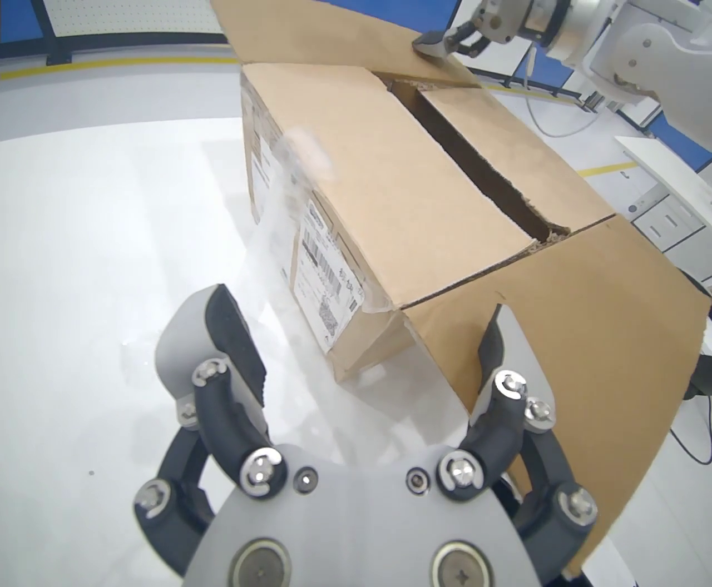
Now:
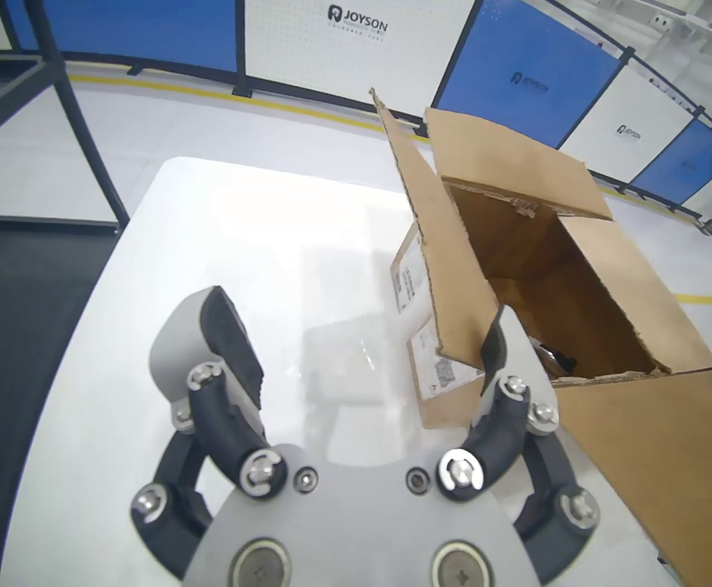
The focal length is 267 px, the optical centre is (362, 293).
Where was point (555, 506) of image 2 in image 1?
on the gripper
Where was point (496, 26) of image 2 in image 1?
out of view
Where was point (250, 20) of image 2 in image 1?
out of view
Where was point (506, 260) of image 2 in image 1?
hidden
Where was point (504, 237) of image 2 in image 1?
hidden
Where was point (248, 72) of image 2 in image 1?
[57, 33]
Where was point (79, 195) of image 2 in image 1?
out of view
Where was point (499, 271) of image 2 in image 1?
hidden
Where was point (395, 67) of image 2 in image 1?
out of view
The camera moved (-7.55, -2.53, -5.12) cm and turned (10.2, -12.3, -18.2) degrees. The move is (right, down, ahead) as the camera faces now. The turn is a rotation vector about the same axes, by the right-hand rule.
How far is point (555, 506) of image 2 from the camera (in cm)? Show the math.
Same point in image 1: it moves with the camera, so can't triangulate
Depth by eye ≈ 5.8 cm
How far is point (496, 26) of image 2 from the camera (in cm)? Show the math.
Same point in image 1: out of view, so can't triangulate
Depth by eye ≈ 171.1 cm
